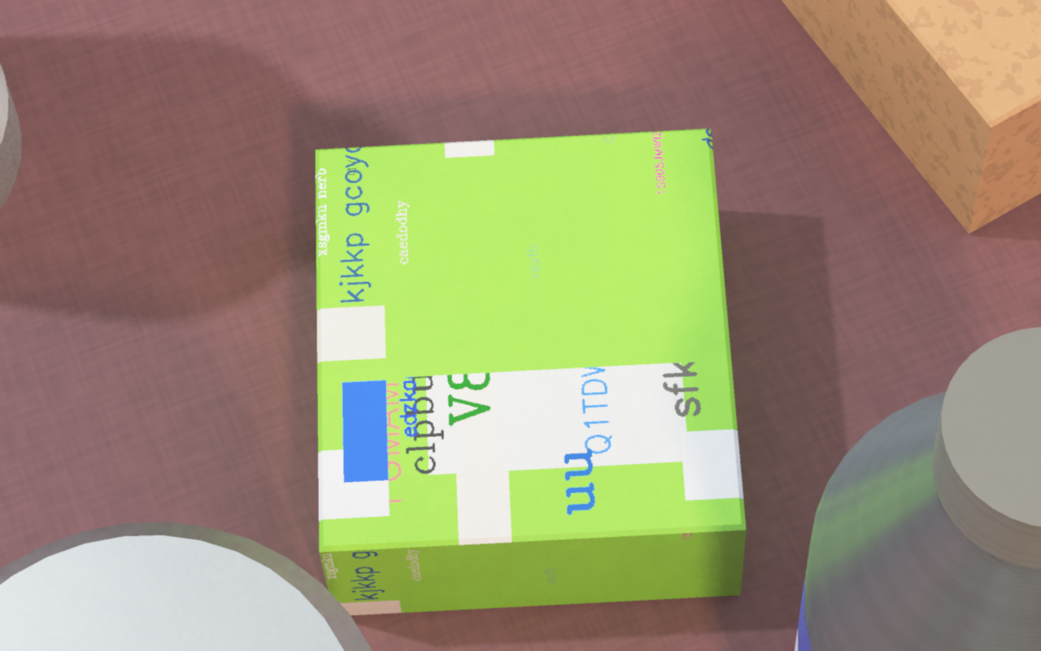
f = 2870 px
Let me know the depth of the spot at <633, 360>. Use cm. The camera depth at the spot at <633, 360> is 52.3 cm.
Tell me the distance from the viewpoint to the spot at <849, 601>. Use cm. By my estimate, the spot at <849, 601> is 41.3 cm from the camera.
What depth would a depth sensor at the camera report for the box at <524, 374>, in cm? The distance between the lens and the box at <524, 374> is 52.2 cm.
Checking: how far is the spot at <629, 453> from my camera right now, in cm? The depth of the spot at <629, 453> is 51.4 cm.
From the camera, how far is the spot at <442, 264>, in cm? The camera sees the spot at <442, 264> at a depth of 53.4 cm.
